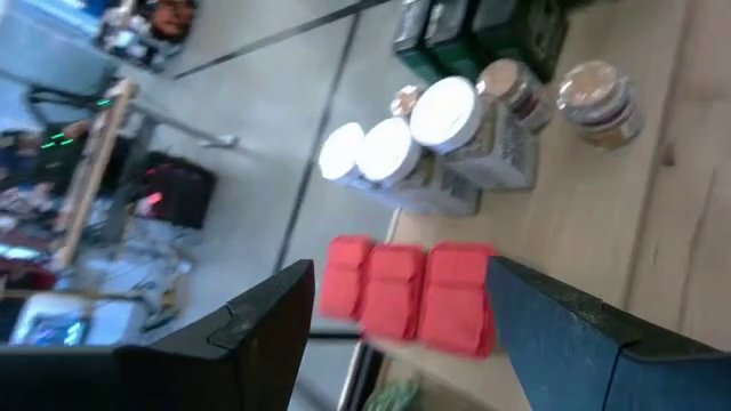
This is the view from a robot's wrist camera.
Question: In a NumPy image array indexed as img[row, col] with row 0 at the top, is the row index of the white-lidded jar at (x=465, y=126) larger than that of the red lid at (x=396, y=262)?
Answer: no

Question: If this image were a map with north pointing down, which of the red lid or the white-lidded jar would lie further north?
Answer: the red lid

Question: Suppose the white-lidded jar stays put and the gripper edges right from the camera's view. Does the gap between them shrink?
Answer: yes

